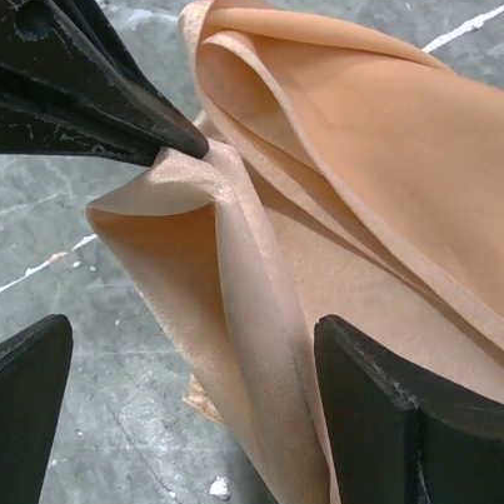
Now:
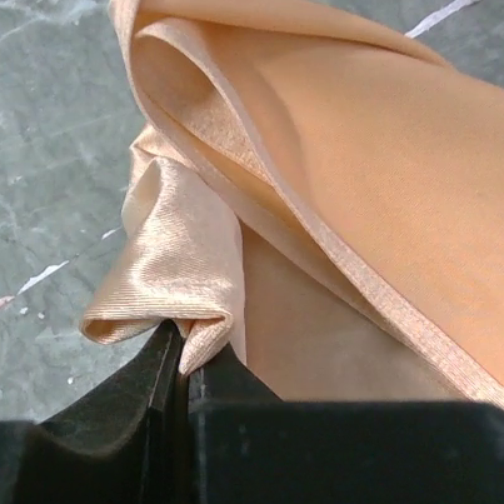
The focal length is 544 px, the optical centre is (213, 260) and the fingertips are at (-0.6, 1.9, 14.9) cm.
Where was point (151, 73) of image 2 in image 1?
[210, 74]
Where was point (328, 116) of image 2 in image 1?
[354, 110]
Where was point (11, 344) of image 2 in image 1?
[64, 292]
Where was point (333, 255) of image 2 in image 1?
[363, 218]
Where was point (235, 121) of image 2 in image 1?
[278, 109]
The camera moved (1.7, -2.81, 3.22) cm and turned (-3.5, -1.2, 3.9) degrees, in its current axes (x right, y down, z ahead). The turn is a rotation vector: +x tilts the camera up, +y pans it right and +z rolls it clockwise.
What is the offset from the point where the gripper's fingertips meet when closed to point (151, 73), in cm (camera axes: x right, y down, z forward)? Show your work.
Same point in image 1: (210, 74)
Lens distortion: small
Corrected for the turn = (210, 74) rotated by (3.5, 1.2, -3.9) degrees = (207, 36)
Shift in x = 207 − 151 = 56 px
Pixels from centre = 207 − 213 = -6 px
Depth = (focal length × move right − pixels from centre × move ahead) / shift = (544 × 1.7 − (-6) × 3.22) / 56 = (924.8 − (-19.32)) / 56 = 944.12 / 56 = 16.9 cm
Right of the camera = (x − centre x) × depth / focal length = (151 − 213) × 16.9 / 544 = -1.9 cm
Down from the camera = (y − centre y) × depth / focal length = (73 − 260) × 16.9 / 544 = -5.8 cm
From the fingertips = (right, down, depth) − fingertips = (-1.9, -5.8, 16.9) − (-0.6, 1.9, 14.9) = (-1.3, -7.7, 2.0) cm
Between the fingers? no
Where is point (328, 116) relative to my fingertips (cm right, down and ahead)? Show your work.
Same point in image 1: (354, 110)
Lens distortion: small
Corrected for the turn = (354, 110) rotated by (3.5, 1.2, -3.9) degrees = (357, 63)
Shift in y = 63 − 116 = -53 px
Pixels from centre = 63 − 260 = -197 px
Depth = (focal length × move down − pixels from centre × move ahead) / shift = (544 × (-2.81) − (-197) × 3.22) / (-53) = (-1528.64 − (-634.34)) / (-53) = -894.3 / (-53) = 16.9 cm
Right of the camera = (x − centre x) × depth / focal length = (328 − 213) × 16.9 / 544 = 3.6 cm
Down from the camera = (y − centre y) × depth / focal length = (116 − 260) × 16.9 / 544 = -4.5 cm
From the fingertips = (right, down, depth) − fingertips = (3.6, -4.5, 16.9) − (-0.6, 1.9, 14.9) = (4.2, -6.4, 2.0) cm
Between the fingers? no
